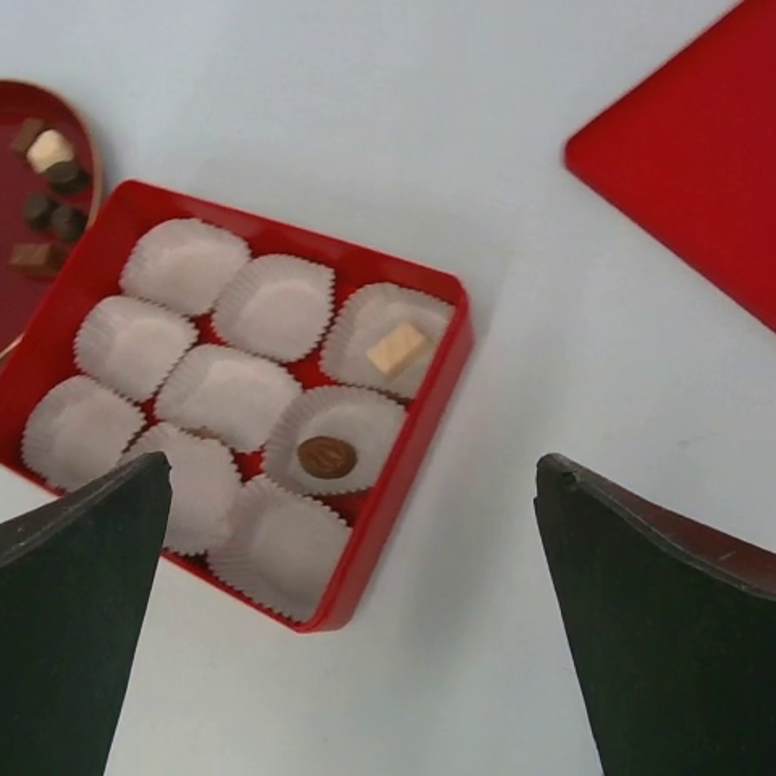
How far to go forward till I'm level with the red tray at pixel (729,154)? Only counting the approach direction, the red tray at pixel (729,154) is forward of the fingertip plane by 27.6 centimetres.
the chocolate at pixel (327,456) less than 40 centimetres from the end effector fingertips yep
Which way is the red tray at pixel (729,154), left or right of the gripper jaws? To line up with the red tray at pixel (729,154), the gripper must shift right.
